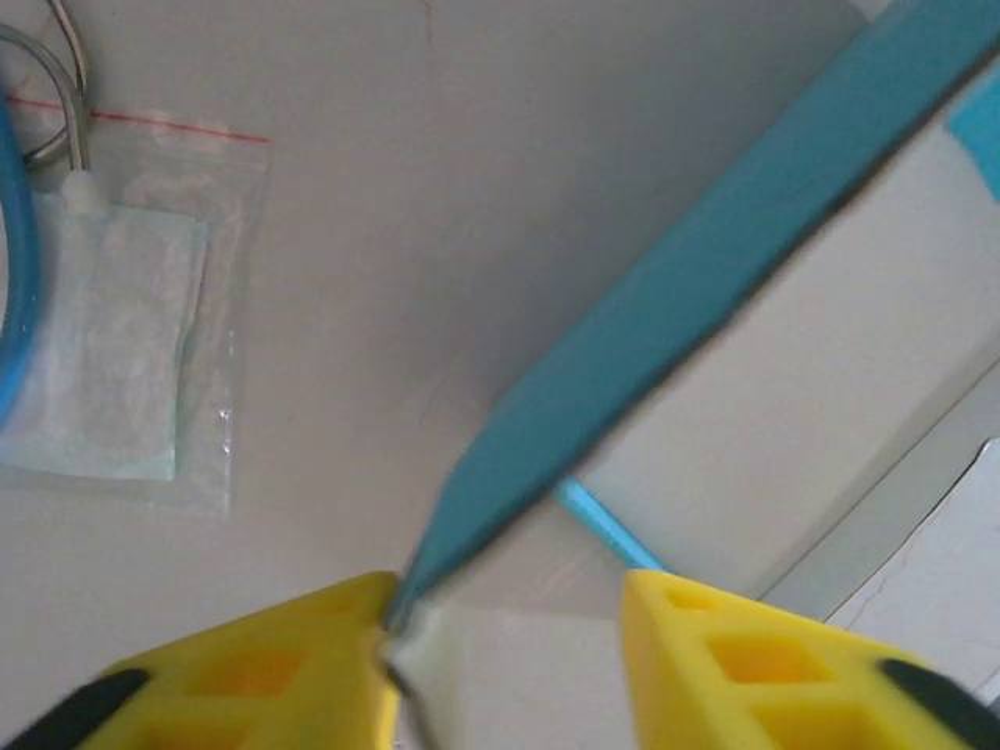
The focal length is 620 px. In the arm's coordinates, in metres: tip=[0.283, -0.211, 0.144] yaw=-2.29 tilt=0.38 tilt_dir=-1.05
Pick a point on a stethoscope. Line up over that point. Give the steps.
Stethoscope: pixel (22, 308)
Spot straight below the gripper: (463, 442)
Error right in the picture ≈ -0.134 m
Error up in the picture ≈ 0.049 m
Picture right, in the arm's axes = (cos(yaw), sin(yaw)) = (cos(-2.29), sin(-2.29)) = (-0.659, -0.752)
Picture up, in the arm's axes = (-sin(yaw), cos(yaw)) = (0.752, -0.659)
Move = error right · picture right + error up · picture up = -0.134 · (-0.659, -0.752) + 0.049 · (0.752, -0.659) = (0.125, 0.068) m
Target = tip + move = (0.283, -0.211) + (0.125, 0.068) = (0.408, -0.143) m
Length of the move = √(0.125² + 0.068²) = 0.142 m
Lined up to begin with (within 0.02 m)? 0.142 ≥ 0.02, so no
